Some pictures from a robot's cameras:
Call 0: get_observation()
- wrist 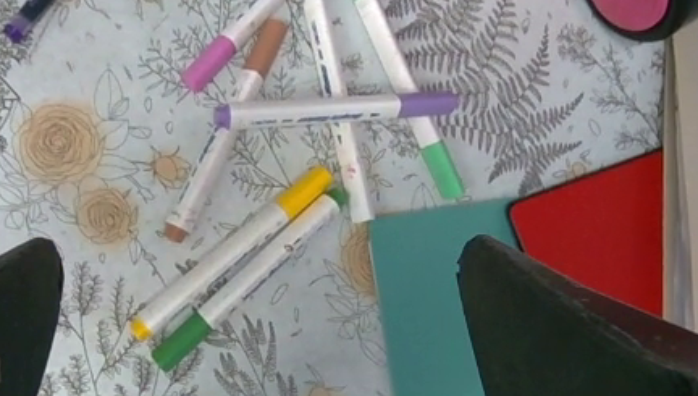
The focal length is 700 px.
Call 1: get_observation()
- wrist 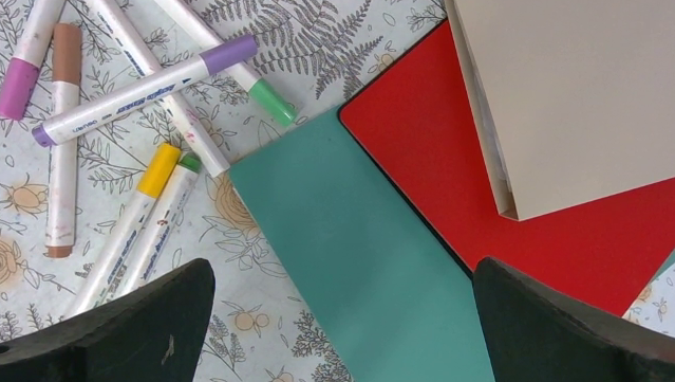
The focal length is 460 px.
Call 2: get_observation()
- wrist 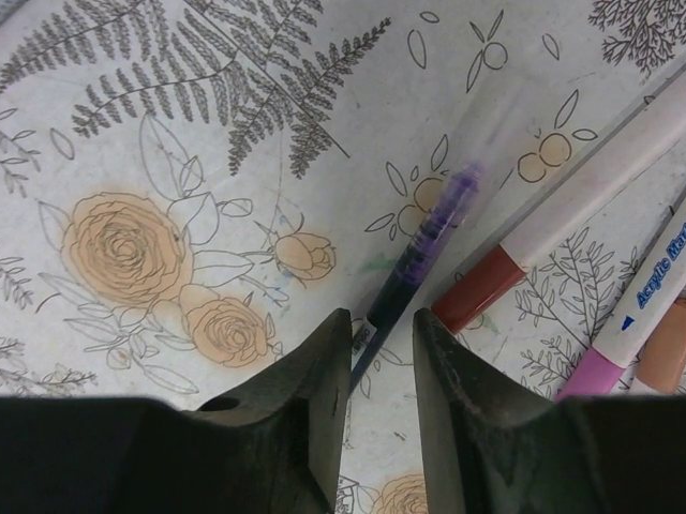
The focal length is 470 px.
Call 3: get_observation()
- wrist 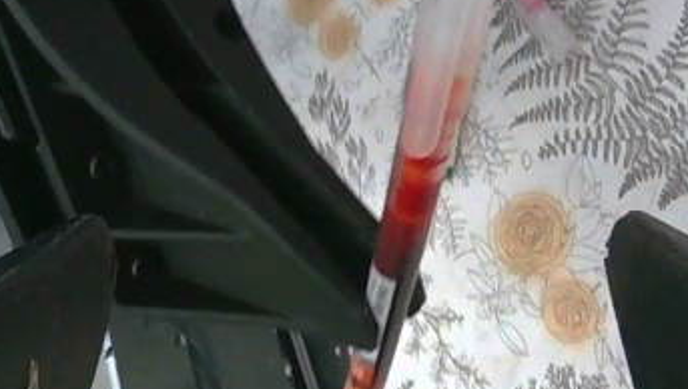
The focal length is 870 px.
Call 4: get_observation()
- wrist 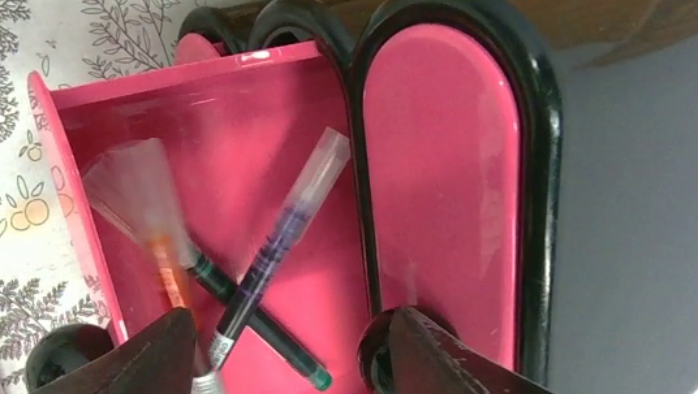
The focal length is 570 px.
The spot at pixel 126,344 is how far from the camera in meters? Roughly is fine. 0.11 m
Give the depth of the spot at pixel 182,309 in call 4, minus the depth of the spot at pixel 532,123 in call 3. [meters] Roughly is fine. -0.29 m
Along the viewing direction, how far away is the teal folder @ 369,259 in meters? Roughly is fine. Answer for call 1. 0.29 m
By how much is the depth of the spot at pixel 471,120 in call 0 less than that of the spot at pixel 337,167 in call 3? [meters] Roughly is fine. 0.10 m
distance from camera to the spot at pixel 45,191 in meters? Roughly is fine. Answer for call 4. 0.23 m
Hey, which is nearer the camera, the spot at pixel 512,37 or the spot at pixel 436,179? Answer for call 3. the spot at pixel 436,179
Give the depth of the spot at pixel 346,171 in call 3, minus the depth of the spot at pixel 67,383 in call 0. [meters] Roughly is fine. 0.16 m
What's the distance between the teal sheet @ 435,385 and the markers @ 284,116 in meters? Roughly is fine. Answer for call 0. 0.16 m
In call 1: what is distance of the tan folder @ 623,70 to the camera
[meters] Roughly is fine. 0.31 m
